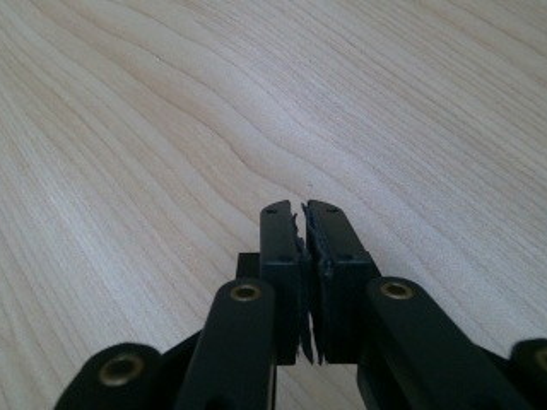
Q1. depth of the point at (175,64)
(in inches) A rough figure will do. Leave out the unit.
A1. 7

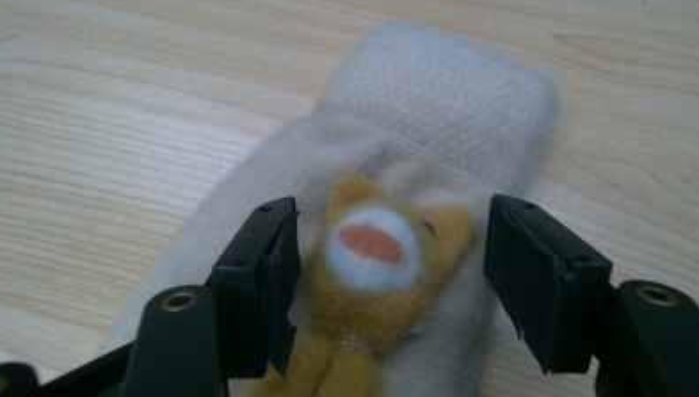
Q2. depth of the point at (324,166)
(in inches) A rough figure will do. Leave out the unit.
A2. 4

